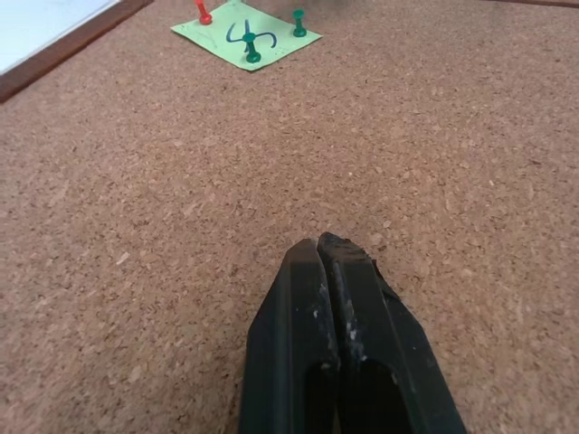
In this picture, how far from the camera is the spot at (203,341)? Approximately 92mm.
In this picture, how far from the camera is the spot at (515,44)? Approximately 175mm.
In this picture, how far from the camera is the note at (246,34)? Approximately 192mm.
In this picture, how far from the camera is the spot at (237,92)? Approximately 160mm.
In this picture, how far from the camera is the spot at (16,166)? Approximately 136mm.
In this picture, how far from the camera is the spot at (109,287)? Approximately 102mm.
